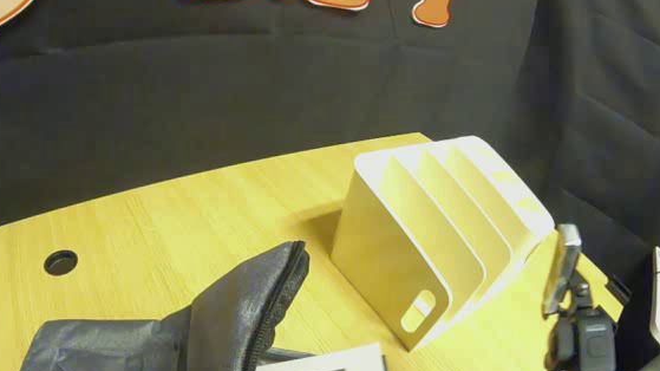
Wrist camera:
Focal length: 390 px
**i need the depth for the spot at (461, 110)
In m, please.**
approx. 1.152 m

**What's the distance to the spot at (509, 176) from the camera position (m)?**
approx. 0.661 m

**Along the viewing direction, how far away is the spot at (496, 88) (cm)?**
approx. 120.4 cm

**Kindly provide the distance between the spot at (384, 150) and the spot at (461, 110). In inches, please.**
approx. 28.1 in

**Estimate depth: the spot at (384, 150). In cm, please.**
approx. 56.8 cm

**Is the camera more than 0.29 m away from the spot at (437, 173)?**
yes

